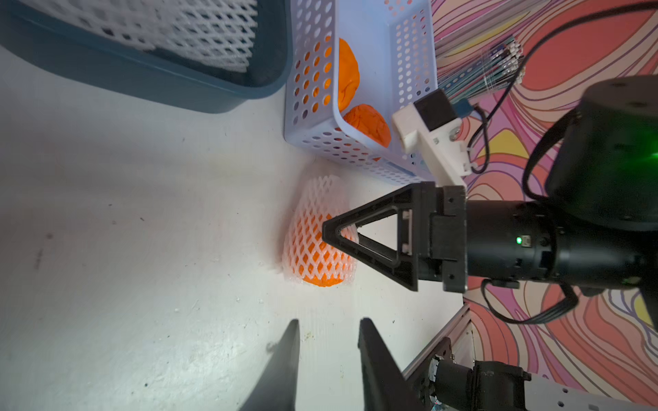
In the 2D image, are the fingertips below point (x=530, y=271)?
Yes.
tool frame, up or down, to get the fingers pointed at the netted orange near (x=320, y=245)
You'd move down.
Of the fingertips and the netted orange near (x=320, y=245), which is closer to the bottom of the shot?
The fingertips are nearer the bottom of the shot than the netted orange near (x=320, y=245).
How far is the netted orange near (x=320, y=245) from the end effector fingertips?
Something like 10.2cm.
